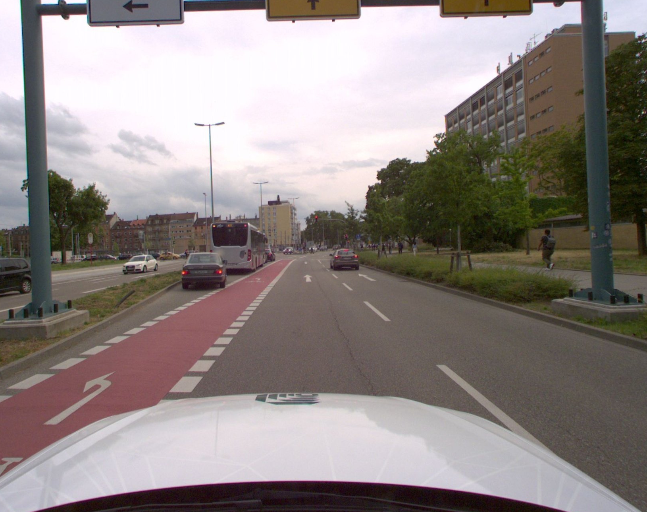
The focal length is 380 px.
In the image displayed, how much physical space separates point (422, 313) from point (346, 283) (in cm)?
806

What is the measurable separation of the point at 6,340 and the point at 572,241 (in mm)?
44010

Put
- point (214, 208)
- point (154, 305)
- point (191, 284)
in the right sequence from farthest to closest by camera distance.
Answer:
point (214, 208) → point (191, 284) → point (154, 305)

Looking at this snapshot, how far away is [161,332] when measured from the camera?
6.84 metres

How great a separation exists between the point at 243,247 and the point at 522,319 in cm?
1704

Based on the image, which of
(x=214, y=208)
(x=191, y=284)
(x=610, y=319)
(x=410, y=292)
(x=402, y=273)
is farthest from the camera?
(x=214, y=208)

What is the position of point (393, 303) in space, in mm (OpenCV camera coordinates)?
(1804, 1259, 10671)

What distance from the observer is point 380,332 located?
23.3 feet

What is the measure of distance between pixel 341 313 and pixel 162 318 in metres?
4.14

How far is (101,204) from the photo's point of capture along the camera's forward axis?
43.8 metres

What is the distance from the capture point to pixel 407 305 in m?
10.3

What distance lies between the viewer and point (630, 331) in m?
6.65

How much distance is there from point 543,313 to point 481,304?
2.03 meters

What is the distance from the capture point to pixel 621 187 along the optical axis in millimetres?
20569

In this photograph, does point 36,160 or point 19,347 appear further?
point 36,160

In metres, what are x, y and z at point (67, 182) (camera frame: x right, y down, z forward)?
(-28.84, -8.07, 40.04)

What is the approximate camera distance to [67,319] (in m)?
6.70

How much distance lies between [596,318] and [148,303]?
10.4m

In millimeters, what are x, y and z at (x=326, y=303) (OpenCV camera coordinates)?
(-1, 1295, 10641)

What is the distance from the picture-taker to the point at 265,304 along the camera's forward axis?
10491mm

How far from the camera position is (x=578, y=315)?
7920 mm

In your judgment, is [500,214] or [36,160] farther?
[500,214]

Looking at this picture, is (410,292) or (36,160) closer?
(36,160)
